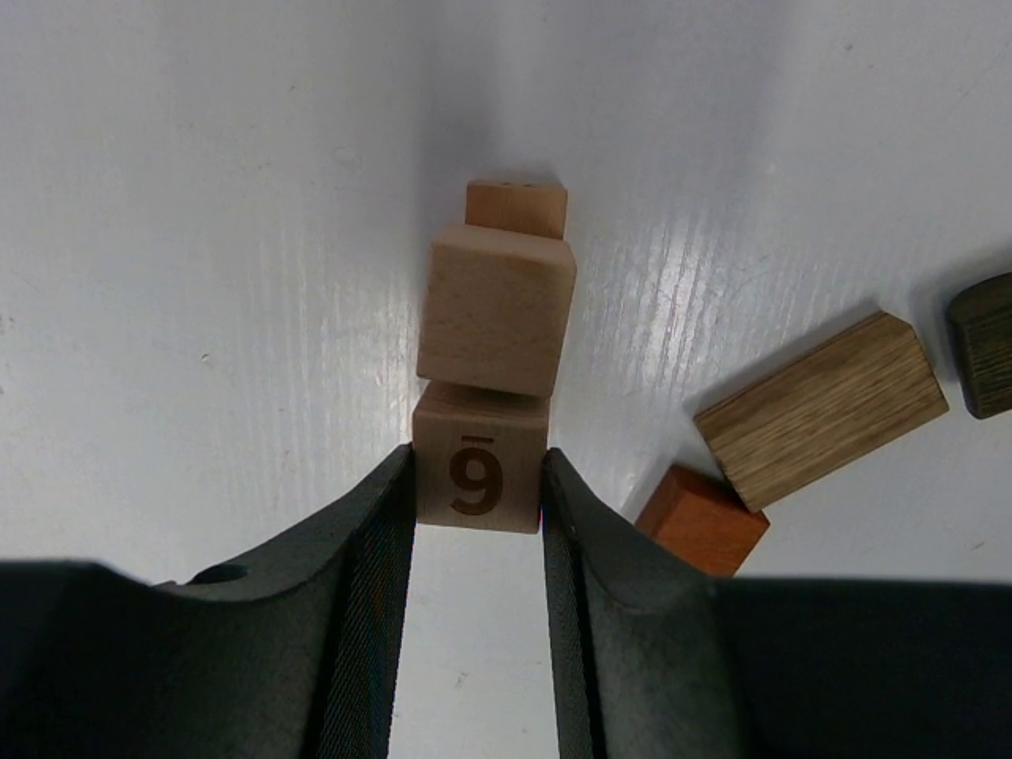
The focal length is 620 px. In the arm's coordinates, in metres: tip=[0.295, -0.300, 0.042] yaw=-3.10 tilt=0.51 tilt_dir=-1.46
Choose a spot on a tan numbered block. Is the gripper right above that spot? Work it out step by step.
Tan numbered block: pixel (479, 451)
Going straight down, the gripper lands at: (479, 456)
Error right in the image ≈ 0.001 m
Error up in the image ≈ 0.008 m
Image right, in the arm's axes = (cos(yaw), sin(yaw)) = (cos(-3.10), sin(-3.10)) = (-0.999, -0.042)
Image up, in the arm's axes = (-sin(yaw), cos(yaw)) = (0.042, -0.999)
Move = error right × image right + error up × image up = 0.001 × (-0.999, -0.042) + 0.008 × (0.042, -0.999) = (-0.001, -0.008) m
Goal = tip + move = (0.295, -0.300) + (-0.001, -0.008) = (0.294, -0.308) m
Length of the move = √((-0.001)² + (-0.008)²) = 0.008 m
Lined up (within 0.02 m)? 0.008 < 0.02, so yes
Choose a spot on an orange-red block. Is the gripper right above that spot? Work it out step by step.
Orange-red block: pixel (702, 519)
Going straight down, the gripper lands at: (479, 456)
Error right in the image ≈ 0.063 m
Error up in the image ≈ -0.031 m
Image right, in the arm's axes = (cos(yaw), sin(yaw)) = (cos(-3.10), sin(-3.10)) = (-0.999, -0.042)
Image up, in the arm's axes = (-sin(yaw), cos(yaw)) = (0.042, -0.999)
Move = error right × image right + error up × image up = 0.063 × (-0.999, -0.042) + (-0.031) × (0.042, -0.999) = (-0.064, 0.028) m
Goal = tip + move = (0.295, -0.300) + (-0.064, 0.028) = (0.231, -0.272) m
Length of the move = √((-0.064)² + 0.028²) = 0.070 m
Lined up (within 0.02 m)? 0.070 ≥ 0.02, so no
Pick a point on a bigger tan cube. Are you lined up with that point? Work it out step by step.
Bigger tan cube: pixel (495, 305)
Going straight down, the gripper lands at: (479, 456)
Error right in the image ≈ 0.005 m
Error up in the image ≈ 0.040 m
Image right, in the arm's axes = (cos(yaw), sin(yaw)) = (cos(-3.10), sin(-3.10)) = (-0.999, -0.042)
Image up, in the arm's axes = (-sin(yaw), cos(yaw)) = (0.042, -0.999)
Move = error right × image right + error up × image up = 0.005 × (-0.999, -0.042) + 0.040 × (0.042, -0.999) = (-0.003, -0.040) m
Goal = tip + move = (0.295, -0.300) + (-0.003, -0.040) = (0.292, -0.340) m
Length of the move = √((-0.003)² + (-0.040)²) = 0.040 m
Lined up (within 0.02 m)? 0.040 ≥ 0.02, so no
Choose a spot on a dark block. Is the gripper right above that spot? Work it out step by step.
Dark block: pixel (984, 340)
Going straight down, the gripper lands at: (479, 456)
Error right in the image ≈ 0.124 m
Error up in the image ≈ 0.026 m
Image right, in the arm's axes = (cos(yaw), sin(yaw)) = (cos(-3.10), sin(-3.10)) = (-0.999, -0.042)
Image up, in the arm's axes = (-sin(yaw), cos(yaw)) = (0.042, -0.999)
Move = error right × image right + error up × image up = 0.124 × (-0.999, -0.042) + 0.026 × (0.042, -0.999) = (-0.123, -0.031) m
Goal = tip + move = (0.295, -0.300) + (-0.123, -0.031) = (0.172, -0.331) m
Length of the move = √((-0.123)² + (-0.031)²) = 0.127 m
Lined up (within 0.02 m)? 0.127 ≥ 0.02, so no
